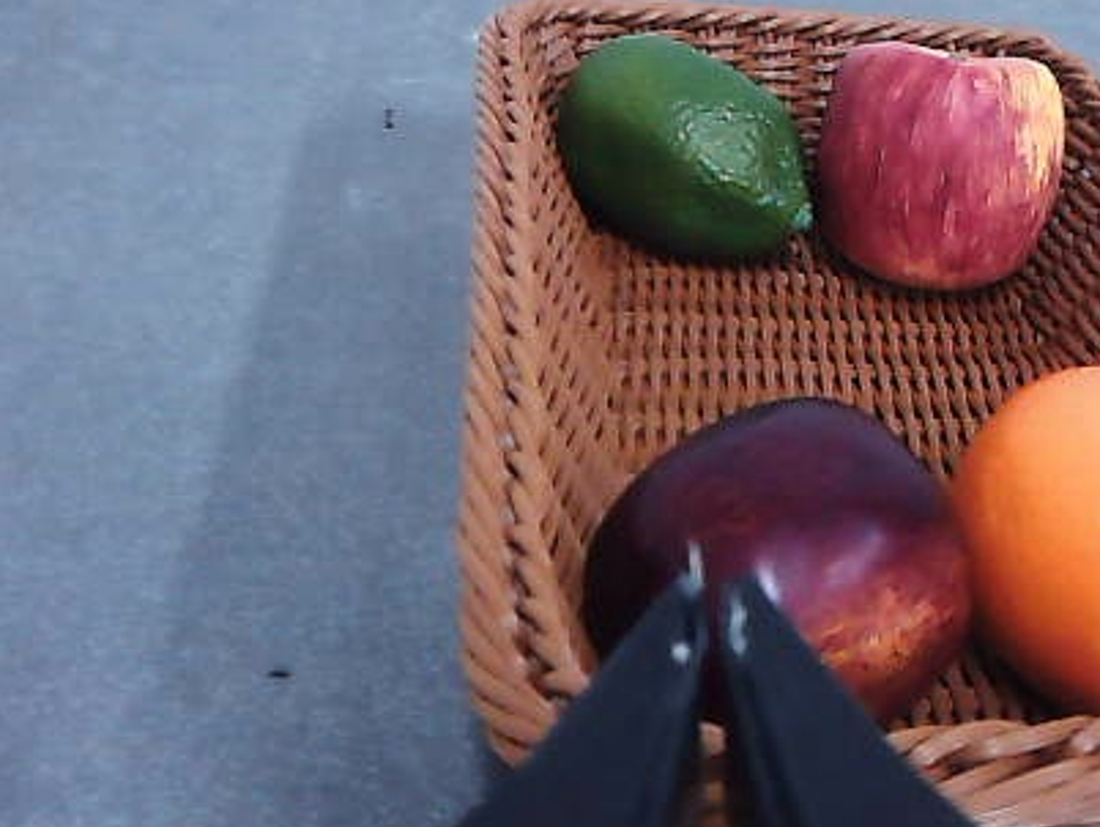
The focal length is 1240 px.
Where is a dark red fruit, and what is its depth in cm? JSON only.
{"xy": [800, 527], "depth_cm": 20.2}
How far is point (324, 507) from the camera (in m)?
0.289
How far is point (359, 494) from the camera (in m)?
0.294
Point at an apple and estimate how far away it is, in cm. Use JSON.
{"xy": [939, 165], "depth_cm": 33.5}
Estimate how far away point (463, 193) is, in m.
0.414
